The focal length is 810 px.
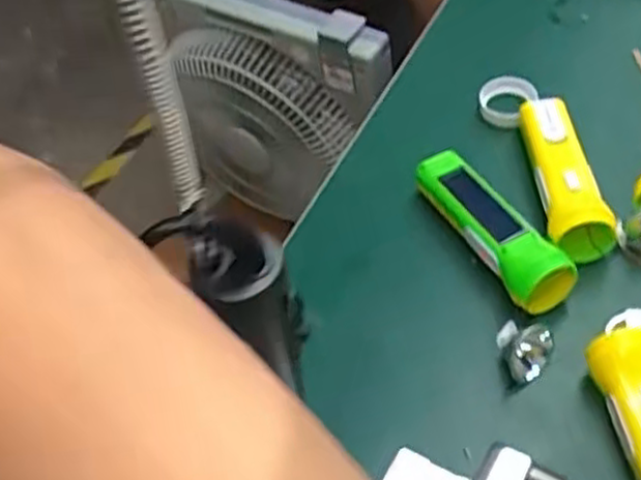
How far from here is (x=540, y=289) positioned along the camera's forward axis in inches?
24.26

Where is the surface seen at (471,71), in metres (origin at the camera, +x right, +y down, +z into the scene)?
(0.152, -0.169, 0.808)

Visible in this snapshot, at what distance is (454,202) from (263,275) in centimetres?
40.2

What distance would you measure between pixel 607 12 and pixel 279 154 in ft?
1.546

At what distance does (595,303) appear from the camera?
0.640 m

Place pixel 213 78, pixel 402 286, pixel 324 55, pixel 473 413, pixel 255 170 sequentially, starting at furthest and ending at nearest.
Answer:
pixel 255 170 → pixel 213 78 → pixel 324 55 → pixel 402 286 → pixel 473 413

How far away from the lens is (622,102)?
2.665 ft

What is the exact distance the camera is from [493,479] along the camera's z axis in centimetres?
39.9

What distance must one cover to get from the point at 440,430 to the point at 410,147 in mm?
266

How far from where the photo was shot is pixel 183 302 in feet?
0.677

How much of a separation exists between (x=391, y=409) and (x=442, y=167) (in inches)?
8.41

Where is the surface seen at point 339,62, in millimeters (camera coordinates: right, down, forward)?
(22, -206, 939)

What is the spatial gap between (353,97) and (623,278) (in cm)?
49.0

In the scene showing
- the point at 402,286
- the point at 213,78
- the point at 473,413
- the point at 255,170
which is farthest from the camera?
the point at 255,170

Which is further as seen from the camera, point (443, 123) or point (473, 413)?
point (443, 123)

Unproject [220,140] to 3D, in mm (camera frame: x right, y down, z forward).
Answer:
(-143, -142, 1157)

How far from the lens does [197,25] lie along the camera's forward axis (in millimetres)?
1097

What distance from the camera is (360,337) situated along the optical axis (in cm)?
66.3

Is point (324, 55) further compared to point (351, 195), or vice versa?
point (324, 55)

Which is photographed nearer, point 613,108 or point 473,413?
point 473,413

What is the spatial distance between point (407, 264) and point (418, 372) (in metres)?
0.101

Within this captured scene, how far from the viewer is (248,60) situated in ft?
3.392

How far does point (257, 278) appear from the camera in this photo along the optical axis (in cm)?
30.5
